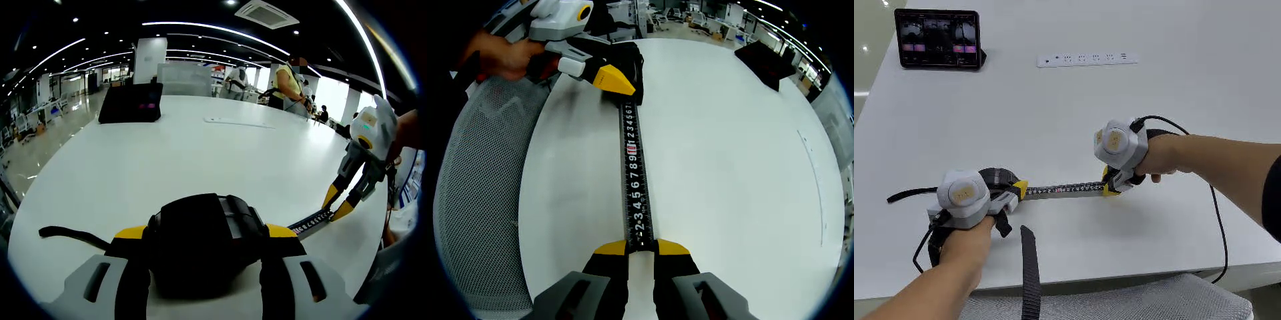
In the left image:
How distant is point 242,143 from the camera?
359 mm

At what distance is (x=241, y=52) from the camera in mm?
4653

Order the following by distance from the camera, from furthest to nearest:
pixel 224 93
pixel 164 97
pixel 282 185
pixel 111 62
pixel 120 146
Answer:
1. pixel 111 62
2. pixel 224 93
3. pixel 164 97
4. pixel 120 146
5. pixel 282 185

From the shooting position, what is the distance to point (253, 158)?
0.30 meters

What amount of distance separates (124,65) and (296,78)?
597.1cm

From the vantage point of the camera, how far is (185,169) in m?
0.24

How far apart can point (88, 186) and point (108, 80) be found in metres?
6.29

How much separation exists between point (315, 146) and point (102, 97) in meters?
5.48

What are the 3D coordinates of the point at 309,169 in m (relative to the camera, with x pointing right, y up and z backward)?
(0.256, -0.018, -0.297)

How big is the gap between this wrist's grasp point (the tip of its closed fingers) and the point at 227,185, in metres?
0.11

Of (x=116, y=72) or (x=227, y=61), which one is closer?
(x=116, y=72)

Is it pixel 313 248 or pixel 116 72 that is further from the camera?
pixel 116 72

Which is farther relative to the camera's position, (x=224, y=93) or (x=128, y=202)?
(x=224, y=93)

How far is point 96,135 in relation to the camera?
0.30 m

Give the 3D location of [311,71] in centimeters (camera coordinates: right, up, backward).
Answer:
(436.8, 388.9, -387.2)

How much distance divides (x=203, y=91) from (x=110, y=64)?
596.6 centimetres

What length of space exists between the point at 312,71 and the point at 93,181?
6.93 meters

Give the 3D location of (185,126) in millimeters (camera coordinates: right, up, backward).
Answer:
(-71, 107, -405)

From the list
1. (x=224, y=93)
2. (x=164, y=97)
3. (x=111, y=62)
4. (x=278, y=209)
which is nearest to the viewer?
(x=278, y=209)

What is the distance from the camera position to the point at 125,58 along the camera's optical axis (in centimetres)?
376.7

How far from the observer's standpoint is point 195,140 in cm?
33.4

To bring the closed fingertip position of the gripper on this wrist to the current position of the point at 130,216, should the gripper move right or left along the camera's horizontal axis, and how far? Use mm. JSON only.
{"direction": "left", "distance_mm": 101}

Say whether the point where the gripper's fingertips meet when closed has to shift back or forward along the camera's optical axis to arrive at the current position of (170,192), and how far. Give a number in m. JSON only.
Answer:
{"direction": "forward", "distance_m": 0.074}

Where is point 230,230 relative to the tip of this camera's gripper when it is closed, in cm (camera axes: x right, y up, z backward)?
(0.7, 2.3, 4.8)

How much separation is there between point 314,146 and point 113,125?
744 millimetres

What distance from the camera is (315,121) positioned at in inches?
47.01

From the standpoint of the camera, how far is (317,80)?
3911 millimetres
